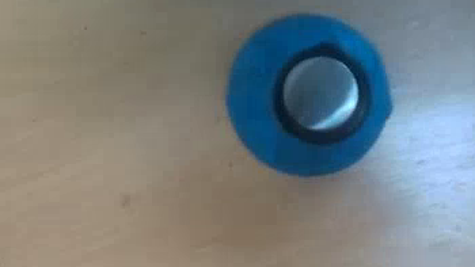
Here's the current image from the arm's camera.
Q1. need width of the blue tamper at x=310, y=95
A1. About 50 millimeters, judging by the image.

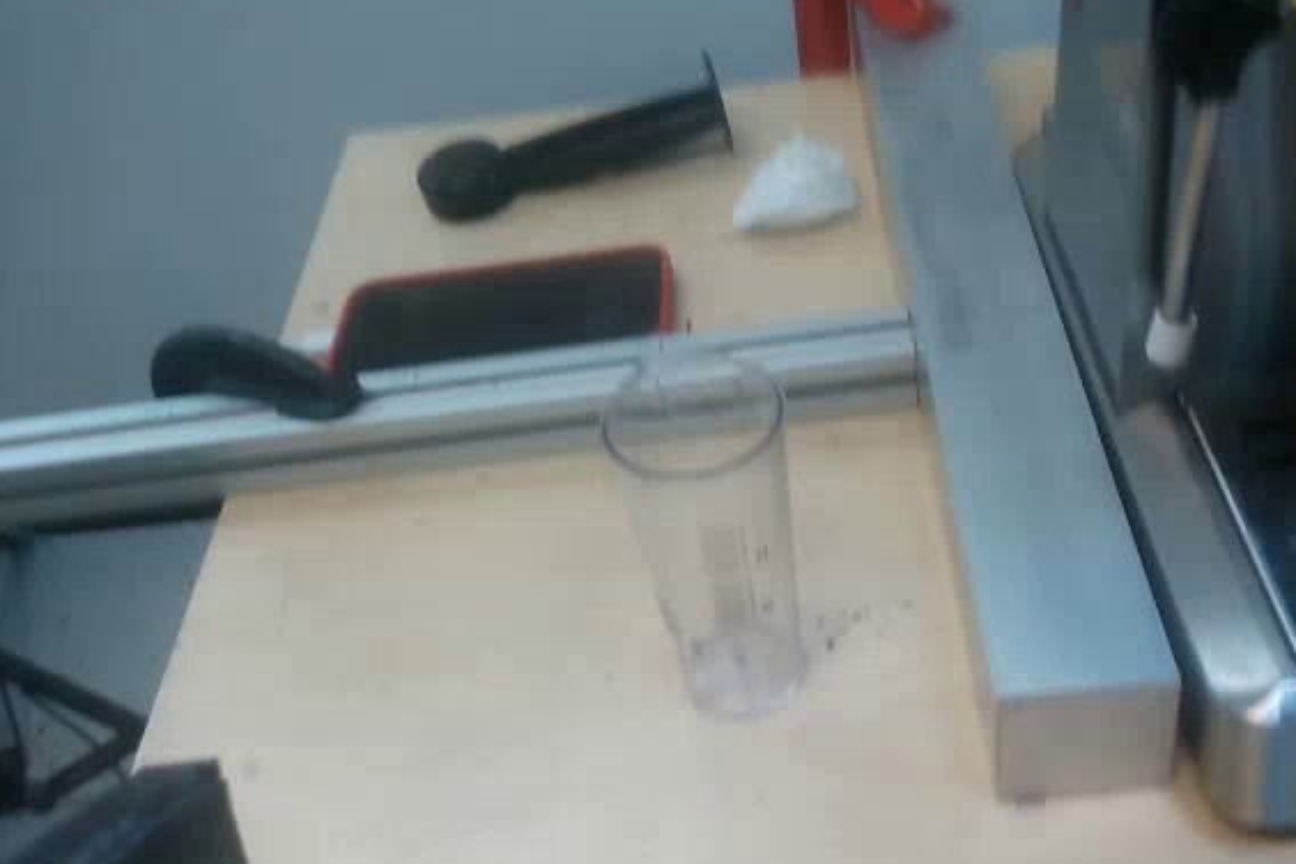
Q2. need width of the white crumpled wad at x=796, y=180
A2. About 50 millimeters, judging by the image.

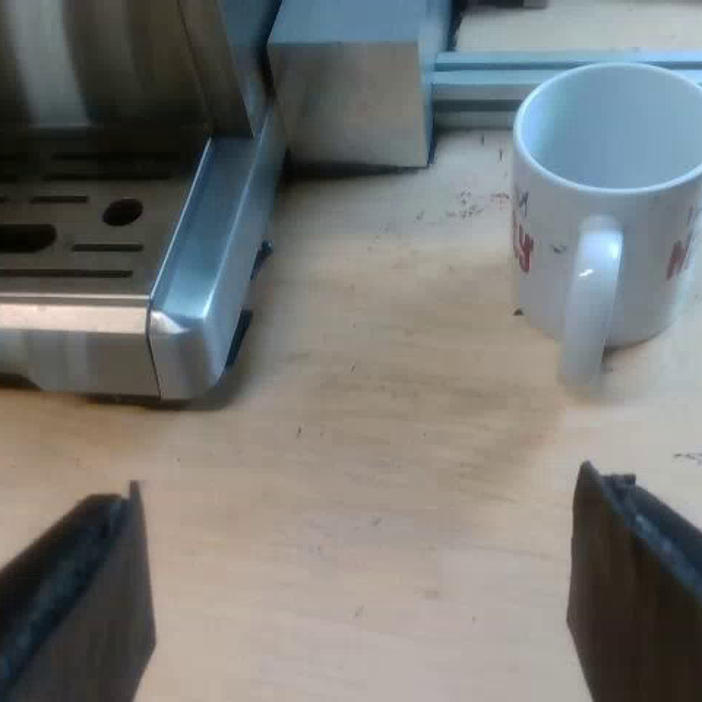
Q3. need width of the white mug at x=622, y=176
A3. About 75 millimeters, judging by the image.

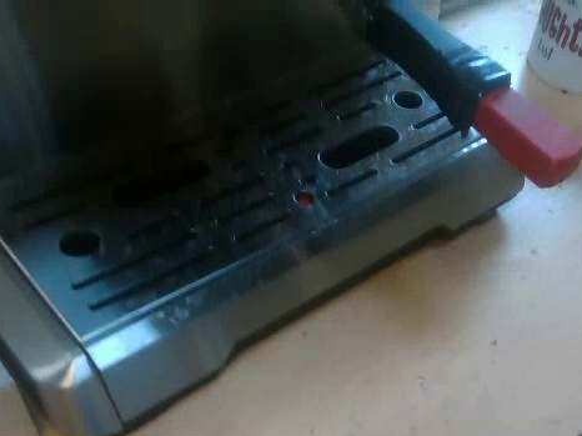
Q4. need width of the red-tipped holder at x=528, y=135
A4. About 26 millimeters, judging by the image.

